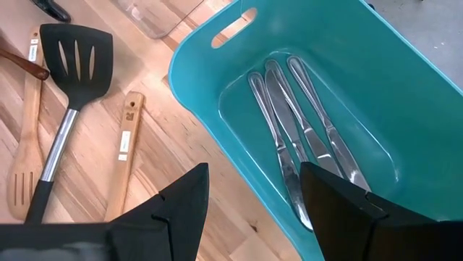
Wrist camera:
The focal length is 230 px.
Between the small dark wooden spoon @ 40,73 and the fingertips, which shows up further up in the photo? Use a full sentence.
The small dark wooden spoon @ 40,73 is further up in the photo.

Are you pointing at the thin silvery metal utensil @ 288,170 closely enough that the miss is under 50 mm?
no

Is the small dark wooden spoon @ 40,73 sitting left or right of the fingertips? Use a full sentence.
To reach the small dark wooden spoon @ 40,73, the hand has to go left.

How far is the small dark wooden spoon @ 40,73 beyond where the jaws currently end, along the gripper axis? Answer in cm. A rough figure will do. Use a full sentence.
Ignoring sideways offset, the small dark wooden spoon @ 40,73 is ahead of the fingertips along the tool axis by 26 cm.

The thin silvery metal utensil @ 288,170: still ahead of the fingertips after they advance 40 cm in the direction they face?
no

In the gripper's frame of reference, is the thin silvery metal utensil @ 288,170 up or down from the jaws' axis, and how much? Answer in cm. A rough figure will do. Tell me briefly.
Shift 10 cm down.

